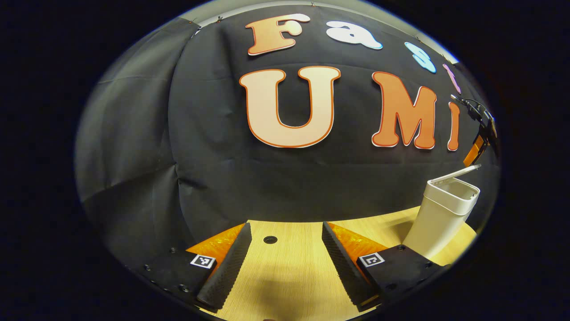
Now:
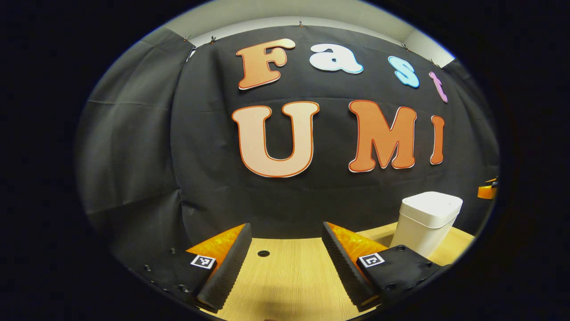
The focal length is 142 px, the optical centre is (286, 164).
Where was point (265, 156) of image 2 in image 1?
[277, 123]
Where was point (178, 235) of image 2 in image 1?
[174, 219]
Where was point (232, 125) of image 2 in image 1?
[239, 93]
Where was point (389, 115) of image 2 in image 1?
[412, 91]
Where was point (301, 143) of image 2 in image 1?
[320, 108]
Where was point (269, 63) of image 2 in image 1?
[282, 32]
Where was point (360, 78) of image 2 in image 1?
[380, 54]
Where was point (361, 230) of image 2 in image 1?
[377, 214]
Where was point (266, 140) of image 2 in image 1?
[278, 105]
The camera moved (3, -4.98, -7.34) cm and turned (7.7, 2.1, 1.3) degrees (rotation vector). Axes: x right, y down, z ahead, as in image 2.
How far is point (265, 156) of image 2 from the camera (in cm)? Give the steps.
Match in image 1: (277, 123)
Lens distortion: too large to triangulate
Depth by eye: about 52.2 cm
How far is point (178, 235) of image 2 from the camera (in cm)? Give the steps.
Match in image 1: (174, 219)
Lens distortion: too large to triangulate
Depth by eye: about 36.9 cm
